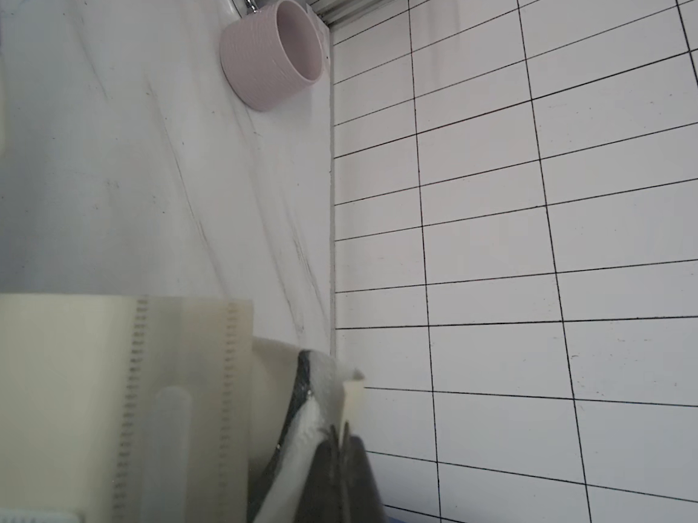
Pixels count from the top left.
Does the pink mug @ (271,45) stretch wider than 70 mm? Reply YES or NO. YES.
